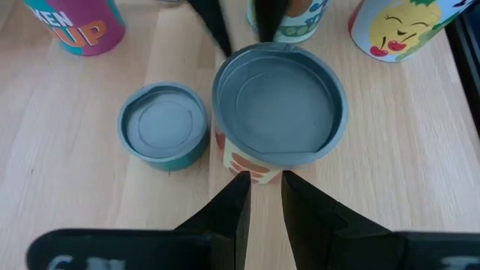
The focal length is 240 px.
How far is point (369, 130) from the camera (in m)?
0.176
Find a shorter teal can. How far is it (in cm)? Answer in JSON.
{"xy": [162, 117], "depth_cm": 18.8}
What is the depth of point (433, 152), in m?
0.175
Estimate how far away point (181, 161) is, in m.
0.182
